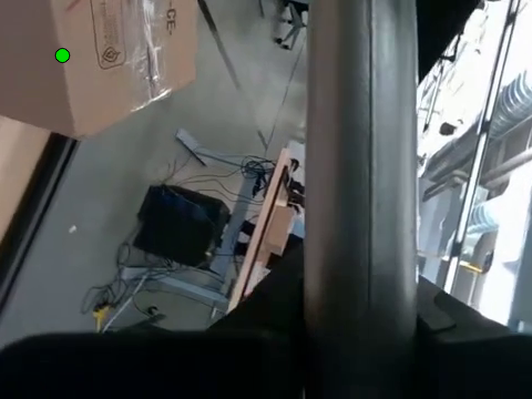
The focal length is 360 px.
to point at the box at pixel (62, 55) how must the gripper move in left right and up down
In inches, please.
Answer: 6.2 inches left and 2.3 inches up to line up with the box at pixel (62, 55).
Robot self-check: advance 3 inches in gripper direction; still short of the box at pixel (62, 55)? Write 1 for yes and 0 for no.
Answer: 1
